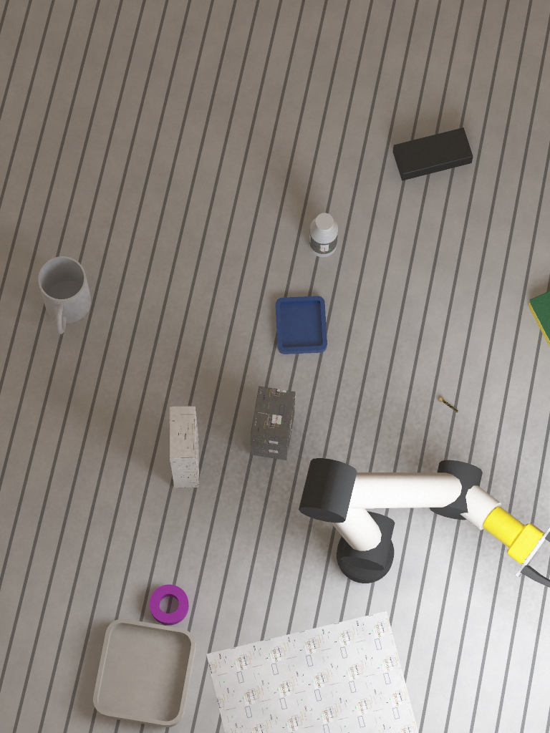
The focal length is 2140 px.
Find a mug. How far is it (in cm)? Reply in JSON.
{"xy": [64, 290], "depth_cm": 360.2}
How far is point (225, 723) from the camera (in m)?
3.385
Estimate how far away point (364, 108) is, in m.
3.711
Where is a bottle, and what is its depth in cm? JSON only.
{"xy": [323, 235], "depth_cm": 354.7}
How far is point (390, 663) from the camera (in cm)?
341.6
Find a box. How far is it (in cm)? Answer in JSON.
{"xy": [272, 423], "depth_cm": 340.8}
